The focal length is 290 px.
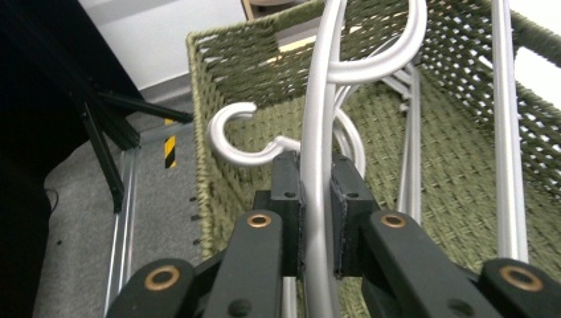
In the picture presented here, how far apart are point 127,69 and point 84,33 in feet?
1.170

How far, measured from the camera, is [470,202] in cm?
25.0

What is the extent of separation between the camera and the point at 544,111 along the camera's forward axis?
21.8cm

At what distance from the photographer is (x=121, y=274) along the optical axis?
92.7 centimetres

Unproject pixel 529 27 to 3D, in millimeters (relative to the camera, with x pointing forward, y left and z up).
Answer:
(206, -180, 95)

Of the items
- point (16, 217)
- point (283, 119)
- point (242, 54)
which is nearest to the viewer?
point (242, 54)

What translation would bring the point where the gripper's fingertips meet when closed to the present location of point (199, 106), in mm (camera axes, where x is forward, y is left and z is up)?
(108, 73, 48)

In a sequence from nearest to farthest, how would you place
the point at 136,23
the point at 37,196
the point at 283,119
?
the point at 283,119 < the point at 37,196 < the point at 136,23

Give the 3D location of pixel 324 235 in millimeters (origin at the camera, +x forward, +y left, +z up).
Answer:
(88, -13, -23)

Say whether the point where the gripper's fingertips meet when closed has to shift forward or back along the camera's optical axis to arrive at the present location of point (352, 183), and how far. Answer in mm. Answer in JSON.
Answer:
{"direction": "back", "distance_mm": 25}

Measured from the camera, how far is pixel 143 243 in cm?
98.6

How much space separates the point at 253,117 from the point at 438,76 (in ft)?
0.740

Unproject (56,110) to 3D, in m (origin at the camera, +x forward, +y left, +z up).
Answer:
(1.034, 0.817, 0.176)

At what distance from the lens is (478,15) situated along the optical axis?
25.2cm

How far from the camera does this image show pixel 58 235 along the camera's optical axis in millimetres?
1062

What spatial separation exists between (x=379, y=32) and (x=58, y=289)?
1181 mm

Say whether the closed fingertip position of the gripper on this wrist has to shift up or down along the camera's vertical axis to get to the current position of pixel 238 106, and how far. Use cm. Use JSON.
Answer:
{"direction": "up", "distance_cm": 5.3}

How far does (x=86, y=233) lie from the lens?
1.045m

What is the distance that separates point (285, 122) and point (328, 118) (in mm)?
248

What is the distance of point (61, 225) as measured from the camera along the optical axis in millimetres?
1089

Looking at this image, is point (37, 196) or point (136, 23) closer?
point (37, 196)

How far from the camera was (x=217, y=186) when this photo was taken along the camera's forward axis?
19.9 cm

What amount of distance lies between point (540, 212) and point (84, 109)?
4.120ft

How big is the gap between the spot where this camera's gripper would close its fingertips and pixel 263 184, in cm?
19.1

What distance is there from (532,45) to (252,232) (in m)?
0.257

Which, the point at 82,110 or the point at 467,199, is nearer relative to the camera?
the point at 467,199

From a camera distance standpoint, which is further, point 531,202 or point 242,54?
point 242,54
